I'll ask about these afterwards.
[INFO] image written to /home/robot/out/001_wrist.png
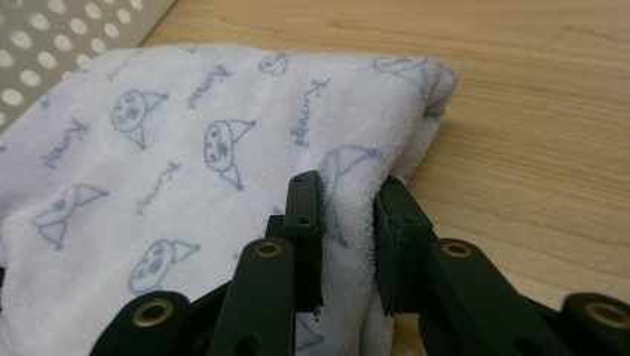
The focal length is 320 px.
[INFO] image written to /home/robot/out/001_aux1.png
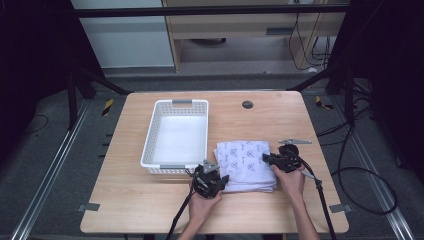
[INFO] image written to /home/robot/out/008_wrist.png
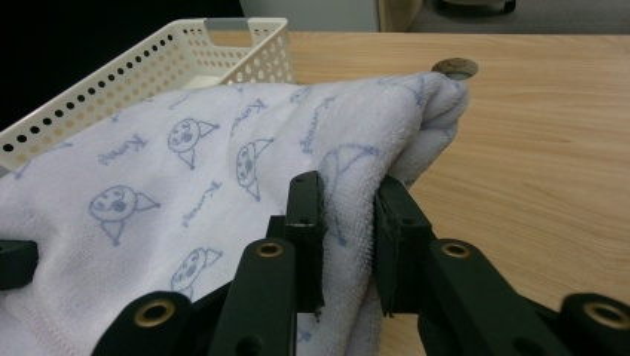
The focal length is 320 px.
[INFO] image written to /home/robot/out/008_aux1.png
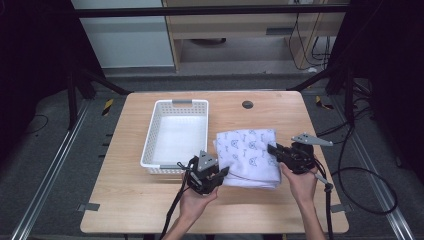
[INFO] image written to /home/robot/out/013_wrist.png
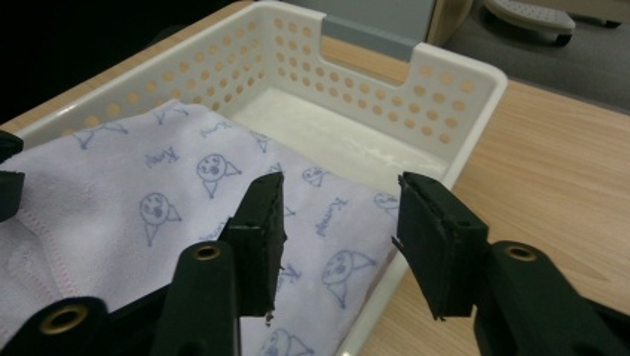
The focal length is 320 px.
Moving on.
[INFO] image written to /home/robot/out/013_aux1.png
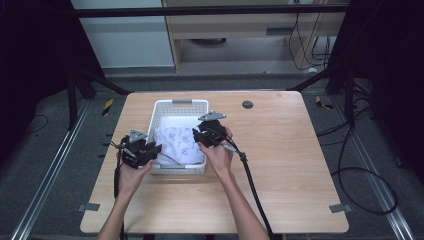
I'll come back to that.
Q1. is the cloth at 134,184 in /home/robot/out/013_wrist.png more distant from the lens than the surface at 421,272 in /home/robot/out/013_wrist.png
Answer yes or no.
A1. Yes

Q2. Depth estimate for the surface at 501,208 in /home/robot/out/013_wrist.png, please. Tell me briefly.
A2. 9.3 inches, roughly.

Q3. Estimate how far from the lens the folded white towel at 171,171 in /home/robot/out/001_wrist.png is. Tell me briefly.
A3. That's 4.8 inches.

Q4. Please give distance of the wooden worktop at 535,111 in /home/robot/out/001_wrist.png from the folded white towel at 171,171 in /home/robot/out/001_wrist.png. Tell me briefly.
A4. About 5.7 inches.

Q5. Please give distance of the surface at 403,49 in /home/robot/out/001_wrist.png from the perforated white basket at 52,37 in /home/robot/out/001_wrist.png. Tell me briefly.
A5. My estimate is 8.1 inches.

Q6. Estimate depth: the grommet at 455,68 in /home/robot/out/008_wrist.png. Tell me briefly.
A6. That's 14.4 inches.

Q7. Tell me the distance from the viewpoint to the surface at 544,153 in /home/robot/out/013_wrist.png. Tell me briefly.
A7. That's 10.6 inches.

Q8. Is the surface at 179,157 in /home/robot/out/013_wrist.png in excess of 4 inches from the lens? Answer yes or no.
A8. Yes

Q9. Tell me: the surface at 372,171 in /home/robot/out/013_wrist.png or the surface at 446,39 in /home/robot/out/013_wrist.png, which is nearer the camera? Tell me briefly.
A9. The surface at 372,171 in /home/robot/out/013_wrist.png sits closer.

